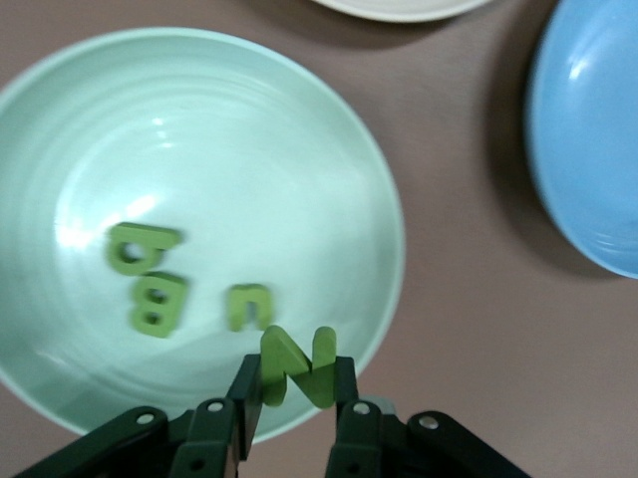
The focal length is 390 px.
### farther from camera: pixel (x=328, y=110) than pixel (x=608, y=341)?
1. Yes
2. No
2

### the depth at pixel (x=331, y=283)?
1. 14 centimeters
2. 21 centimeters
2

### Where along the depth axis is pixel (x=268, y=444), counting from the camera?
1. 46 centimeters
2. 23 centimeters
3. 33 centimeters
2

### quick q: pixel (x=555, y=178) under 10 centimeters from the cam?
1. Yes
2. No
2

